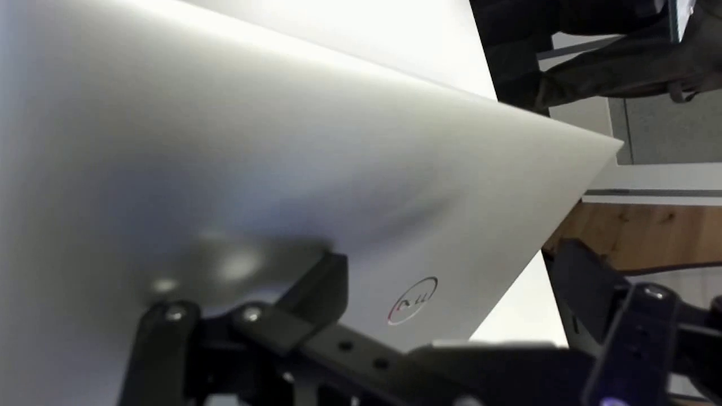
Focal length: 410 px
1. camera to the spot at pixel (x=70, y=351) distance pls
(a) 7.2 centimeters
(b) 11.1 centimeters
b
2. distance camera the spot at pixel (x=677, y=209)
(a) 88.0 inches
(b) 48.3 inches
a
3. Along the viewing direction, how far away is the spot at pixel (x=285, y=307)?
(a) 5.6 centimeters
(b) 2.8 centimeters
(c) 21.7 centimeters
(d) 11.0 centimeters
d
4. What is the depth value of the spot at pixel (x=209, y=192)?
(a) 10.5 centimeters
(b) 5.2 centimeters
a
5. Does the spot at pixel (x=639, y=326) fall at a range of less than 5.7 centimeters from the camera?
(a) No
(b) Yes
a
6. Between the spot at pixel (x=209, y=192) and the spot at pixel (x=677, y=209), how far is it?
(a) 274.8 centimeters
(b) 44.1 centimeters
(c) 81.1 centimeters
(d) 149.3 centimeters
a
